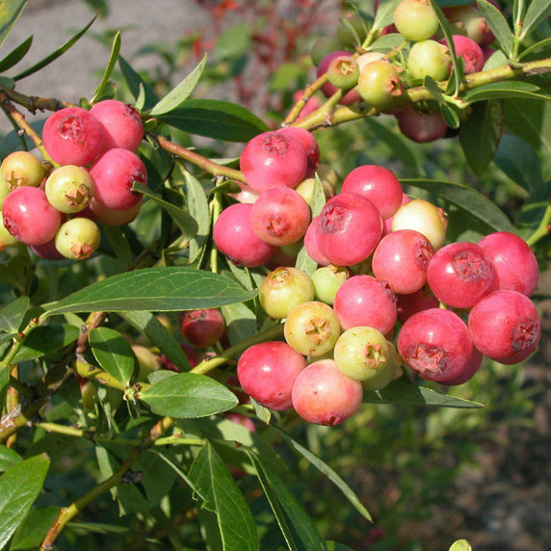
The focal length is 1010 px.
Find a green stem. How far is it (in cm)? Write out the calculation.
Location: (104, 485)
Edges: (40, 545), (171, 419)
Apparent size = √((171 − 40)² + (545 − 419)²) = 182 px
True size ≈ 3.9 cm
Distance from the camera = focal length × true size ÷ apparent size = 1010 × 3.9 ÷ 182 = 21.6 cm
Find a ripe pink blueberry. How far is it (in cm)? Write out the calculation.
Location: (435, 344)
Edges: (402, 326), (469, 364)
Apparent size = √((469 − 402)² + (364 − 326)²) = 77 px
True size ≈ 1.4 cm
Distance from the camera = focal length × true size ÷ apparent size = 1010 × 1.4 ÷ 77 = 18.4 cm
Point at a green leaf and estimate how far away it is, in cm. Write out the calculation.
Location: (153, 291)
Edges: (43, 306), (255, 291)
Apparent size = √((255 − 43)² + (306 − 291)²) = 213 px
True size ≈ 4.0 cm
Distance from the camera = focal length × true size ÷ apparent size = 1010 × 4.0 ÷ 213 = 19.0 cm
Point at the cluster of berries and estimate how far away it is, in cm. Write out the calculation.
Location: (367, 284)
Edges: (214, 226), (535, 348)
Apparent size = √((535 − 214)² + (348 − 226)²) = 343 px
True size ≈ 6.5 cm
Distance from the camera = focal length × true size ÷ apparent size = 1010 × 6.5 ÷ 343 = 19.1 cm
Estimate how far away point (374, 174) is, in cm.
20.6
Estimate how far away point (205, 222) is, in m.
0.219
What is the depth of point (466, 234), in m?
0.251
